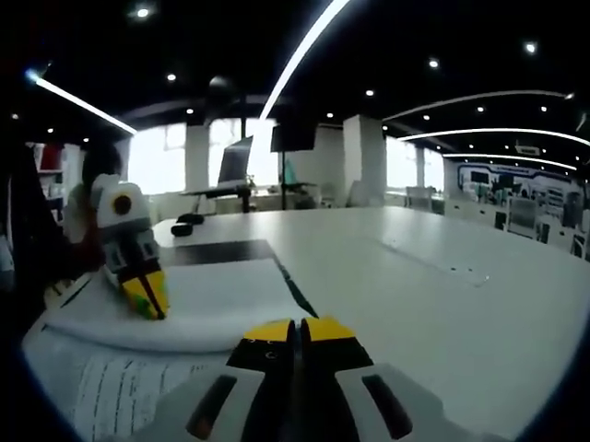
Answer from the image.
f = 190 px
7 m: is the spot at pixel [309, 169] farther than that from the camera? no
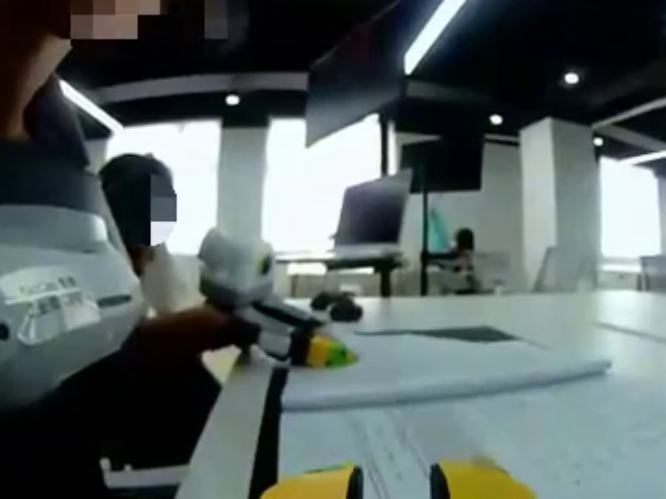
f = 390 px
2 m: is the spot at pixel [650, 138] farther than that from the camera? yes
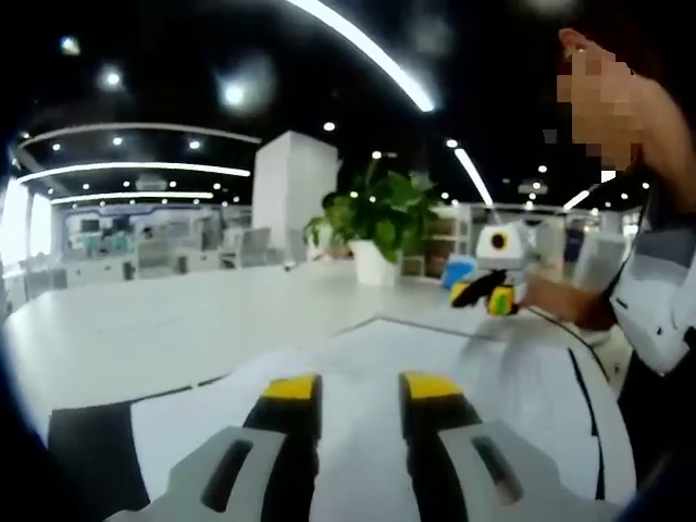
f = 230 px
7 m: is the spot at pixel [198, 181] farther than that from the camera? no
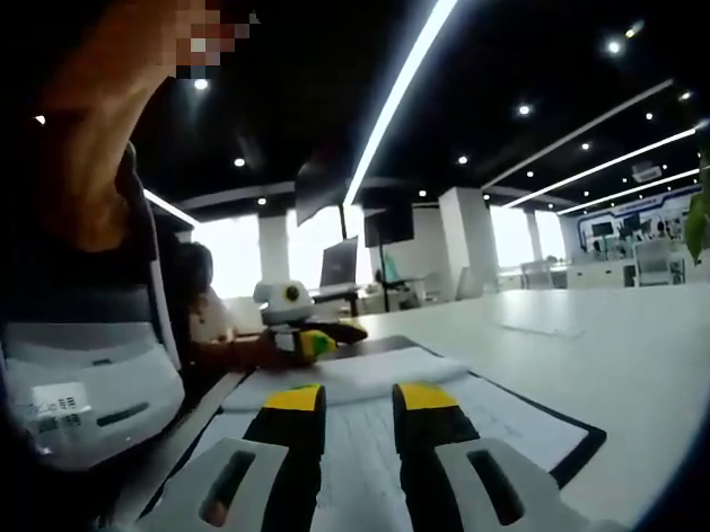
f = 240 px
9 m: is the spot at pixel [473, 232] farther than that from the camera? no
